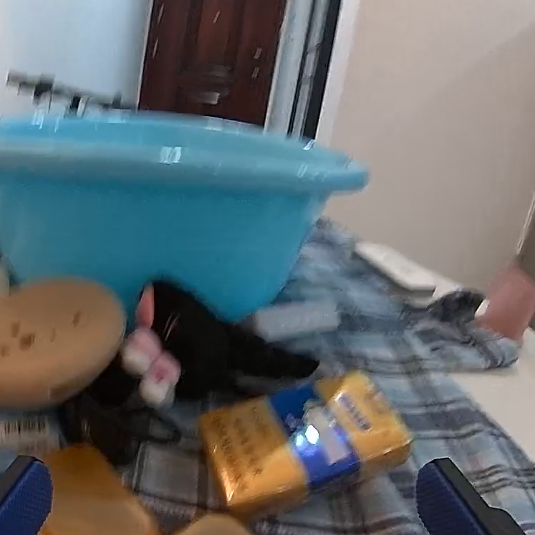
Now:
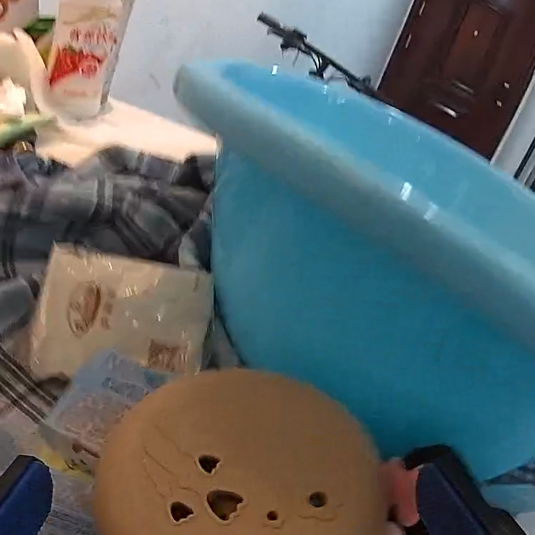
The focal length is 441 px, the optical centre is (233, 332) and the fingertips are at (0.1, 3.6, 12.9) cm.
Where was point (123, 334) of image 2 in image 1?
out of view
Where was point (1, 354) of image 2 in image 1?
out of view
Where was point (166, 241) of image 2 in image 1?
out of view
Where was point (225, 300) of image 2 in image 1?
[15, 270]
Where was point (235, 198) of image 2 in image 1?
[4, 204]
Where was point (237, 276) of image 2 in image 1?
[18, 249]
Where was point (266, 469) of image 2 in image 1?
[47, 317]
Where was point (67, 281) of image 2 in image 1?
out of view
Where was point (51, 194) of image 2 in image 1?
out of view
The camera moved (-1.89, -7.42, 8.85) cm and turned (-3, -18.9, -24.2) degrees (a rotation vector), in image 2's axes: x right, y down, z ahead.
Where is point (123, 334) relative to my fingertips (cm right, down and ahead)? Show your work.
Match in image 1: out of view, so can't triangulate
Depth ≈ 17.6 cm
Right of the camera = (x - centre x) * depth / focal length = (123 - 233) * 17.6 / 441 = -4.4 cm
Down from the camera = (y - centre y) * depth / focal length = (334 - 332) * 17.6 / 441 = 0.1 cm
From the fingertips = (right, down, depth) - fingertips = (-4.4, 0.1, 17.6) - (0.1, 3.6, 12.9) = (-4.5, -3.5, 4.7) cm
Between the fingers? no
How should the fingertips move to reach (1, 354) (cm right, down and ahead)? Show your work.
Match in image 1: out of view, so can't triangulate
Depth ≈ 17.8 cm
Right of the camera ≈ -10.4 cm
Down from the camera ≈ 1.0 cm
From the fingertips = (right, down, depth) - fingertips = (-10.4, 1.0, 17.8) - (0.1, 3.6, 12.9) = (-10.5, -2.6, 4.9) cm
Between the fingers? no
